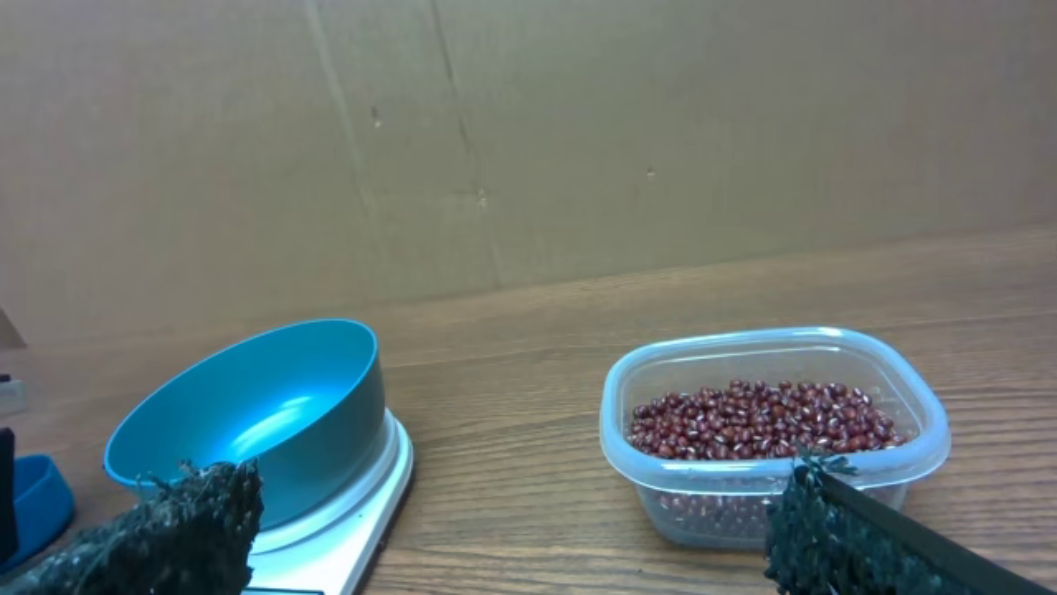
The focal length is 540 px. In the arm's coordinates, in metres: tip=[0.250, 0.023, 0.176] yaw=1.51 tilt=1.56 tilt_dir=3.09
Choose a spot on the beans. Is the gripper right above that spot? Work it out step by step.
Beans: pixel (760, 418)
Where the gripper would land: below the picture
Offset right in the picture ≈ 0.105 m
Offset up in the picture ≈ 0.172 m
Picture right, in the arm's axes = (cos(yaw), sin(yaw)) = (cos(1.51), sin(1.51)) = (0.061, 0.998)
Picture up, in the arm's axes = (-sin(yaw), cos(yaw)) = (-0.998, 0.061)
Move = offset right · picture right + offset up · picture up = 0.105 · (0.061, 0.998) + 0.172 · (-0.998, 0.061) = (-0.165, 0.115) m
Goal = tip + move = (0.250, 0.023) + (-0.165, 0.115) = (0.085, 0.138) m
Length of the move = √((-0.165)² + 0.115²) = 0.201 m
Lined up (within 0.02 m)? 0.201 ≥ 0.02, so no
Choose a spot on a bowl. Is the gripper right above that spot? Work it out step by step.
Bowl: pixel (248, 420)
Where the gripper would land: below the picture
Offset right in the picture ≈ -0.246 m
Offset up in the picture ≈ 0.253 m
Picture right, in the arm's axes = (cos(yaw), sin(yaw)) = (cos(1.51), sin(1.51)) = (0.061, 0.998)
Picture up, in the arm's axes = (-sin(yaw), cos(yaw)) = (-0.998, 0.061)
Move = offset right · picture right + offset up · picture up = -0.246 · (0.061, 0.998) + 0.253 · (-0.998, 0.061) = (-0.268, -0.230) m
Goal = tip + move = (0.250, 0.023) + (-0.268, -0.230) = (-0.018, -0.207) m
Length of the move = √((-0.268)² + (-0.230)²) = 0.353 m
Lined up (within 0.02 m)? 0.353 ≥ 0.02, so no
